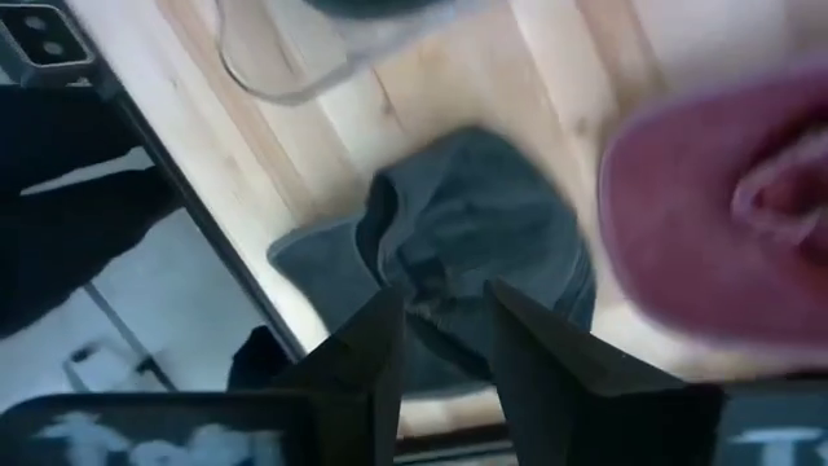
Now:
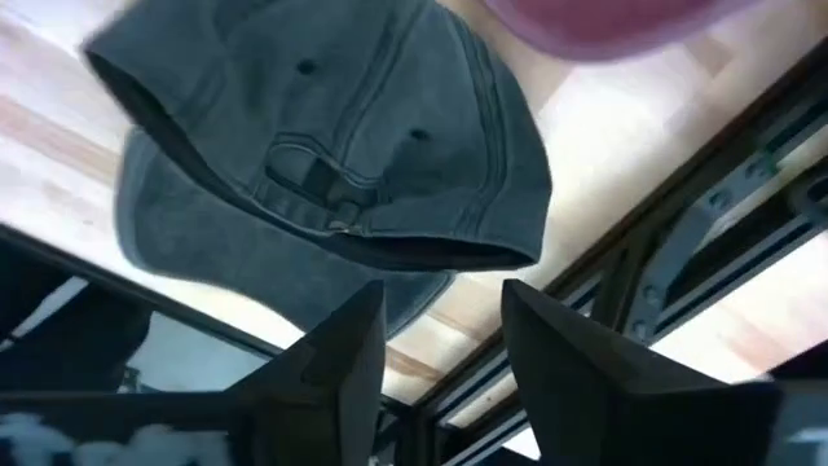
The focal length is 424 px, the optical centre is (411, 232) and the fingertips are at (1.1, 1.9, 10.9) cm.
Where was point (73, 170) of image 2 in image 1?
[256, 161]
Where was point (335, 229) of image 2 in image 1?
[422, 306]
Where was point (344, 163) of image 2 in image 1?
[457, 276]
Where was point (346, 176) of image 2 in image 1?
[450, 281]
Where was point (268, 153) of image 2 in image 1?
[411, 238]
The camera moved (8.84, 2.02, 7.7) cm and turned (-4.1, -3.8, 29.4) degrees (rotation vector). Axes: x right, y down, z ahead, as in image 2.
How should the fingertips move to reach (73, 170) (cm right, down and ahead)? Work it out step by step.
Same point in image 1: (256, 161)
Lens distortion: small
With the camera's turn undone = (256, 161) rotated by (4.1, 3.8, -29.4) degrees = (263, 210)
Parallax in x = 263 − 73 = 190 px
Pixels from centre = 263 − 411 = -148 px
Depth = (focal length × move right − pixels from centre × move ahead) ÷ parallax = (424 × 8.84 − (-148) × 7.7) ÷ 190 = (3748.16 − (-1139.6)) ÷ 190 = 4887.76 ÷ 190 = 25.7 cm
Right of the camera ≈ -20.9 cm
Down from the camera ≈ -3.8 cm
Offset = (right, down, depth) − fingertips = (-20.9, -3.8, 25.7) − (1.1, 1.9, 10.9) = (-22.0, -5.7, 14.8) cm
Between the fingers? no
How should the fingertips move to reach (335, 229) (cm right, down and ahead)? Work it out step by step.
Same point in image 1: (422, 306)
Lens distortion: small
With the camera's turn undone = (422, 306) rotated by (4.1, 3.8, -29.4) degrees = (476, 255)
Parallax in x = 476 − 335 = 141 px
Pixels from centre = 476 − 411 = 65 px
Depth = (focal length × move right − pixels from centre × move ahead) ÷ parallax = (424 × 8.84 − 65 × 7.7) ÷ 141 = (3748.16 − 500.5) ÷ 141 = 3247.66 ÷ 141 = 23.0 cm
Right of the camera = (x − centre x) × depth ÷ focal length = (335 − 411) × 23.0 ÷ 424 = -4.1 cm
Down from the camera = (y − centre y) × depth ÷ focal length = (229 − 232) × 23.0 ÷ 424 = -0.2 cm
Offset = (right, down, depth) − fingertips = (-4.1, -0.2, 23.0) − (1.1, 1.9, 10.9) = (-5.2, -2.1, 12.1) cm
Between the fingers? no
